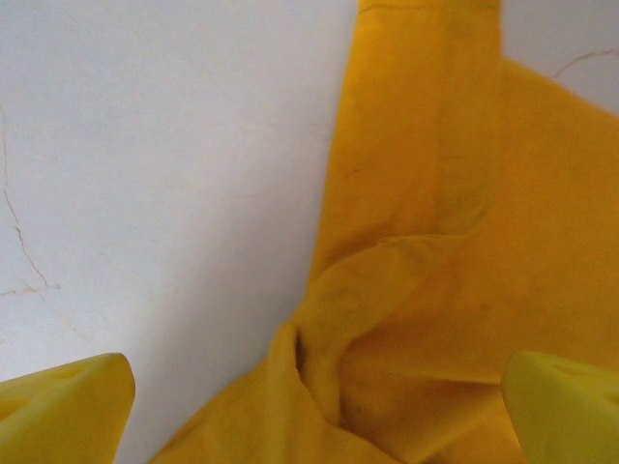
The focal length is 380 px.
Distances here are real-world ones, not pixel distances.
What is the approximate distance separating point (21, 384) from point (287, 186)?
10.9 centimetres

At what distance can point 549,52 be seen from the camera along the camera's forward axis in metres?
0.15

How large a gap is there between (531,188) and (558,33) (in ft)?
0.21

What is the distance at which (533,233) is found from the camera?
0.15m

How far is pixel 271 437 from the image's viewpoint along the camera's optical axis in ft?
0.46

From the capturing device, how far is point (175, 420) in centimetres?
15.9

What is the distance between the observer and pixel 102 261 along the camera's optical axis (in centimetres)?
16.4

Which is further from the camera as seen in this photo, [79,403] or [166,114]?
[166,114]

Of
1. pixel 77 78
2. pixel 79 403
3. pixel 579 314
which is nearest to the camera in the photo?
pixel 79 403

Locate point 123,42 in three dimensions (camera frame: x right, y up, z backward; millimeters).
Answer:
(-83, 84, -168)

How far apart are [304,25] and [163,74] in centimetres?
6.5

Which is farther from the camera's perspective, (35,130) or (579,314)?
(35,130)

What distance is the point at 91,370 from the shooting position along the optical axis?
0.266ft

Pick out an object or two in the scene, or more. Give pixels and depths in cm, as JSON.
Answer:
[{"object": "shirt", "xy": [427, 319], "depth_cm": 15.0}]

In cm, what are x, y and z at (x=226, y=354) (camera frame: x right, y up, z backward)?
(-3.5, -5.1, -15.9)

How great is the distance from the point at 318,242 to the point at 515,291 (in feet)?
0.26

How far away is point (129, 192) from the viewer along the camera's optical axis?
0.16 metres

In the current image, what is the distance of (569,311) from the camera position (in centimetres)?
14.5
